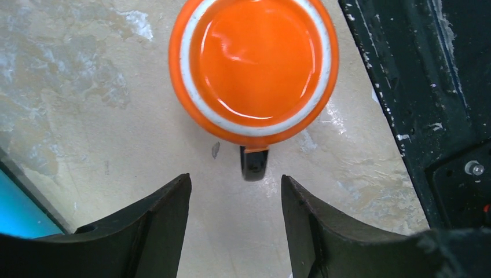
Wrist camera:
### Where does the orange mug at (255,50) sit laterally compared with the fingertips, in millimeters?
right 11 millimetres

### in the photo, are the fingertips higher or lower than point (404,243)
higher

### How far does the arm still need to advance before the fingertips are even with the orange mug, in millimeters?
25 millimetres

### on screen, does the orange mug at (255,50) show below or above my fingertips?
above

